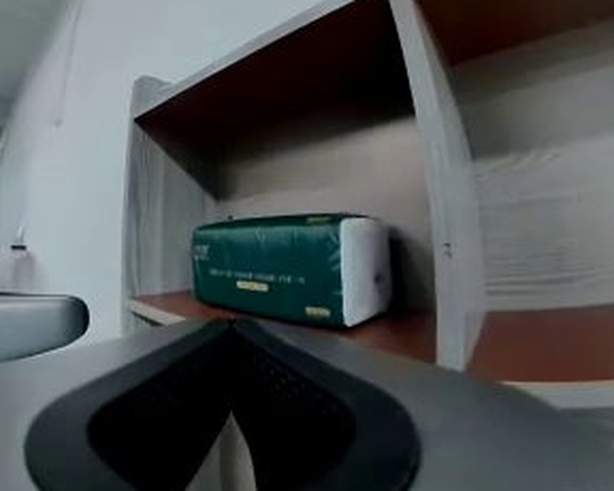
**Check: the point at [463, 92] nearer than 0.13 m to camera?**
No.

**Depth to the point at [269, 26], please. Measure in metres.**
~0.365 m.

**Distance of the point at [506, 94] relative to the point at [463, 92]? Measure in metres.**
~0.036 m.

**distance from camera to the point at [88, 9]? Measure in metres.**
~0.884 m.

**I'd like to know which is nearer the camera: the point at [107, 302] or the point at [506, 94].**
The point at [506, 94].

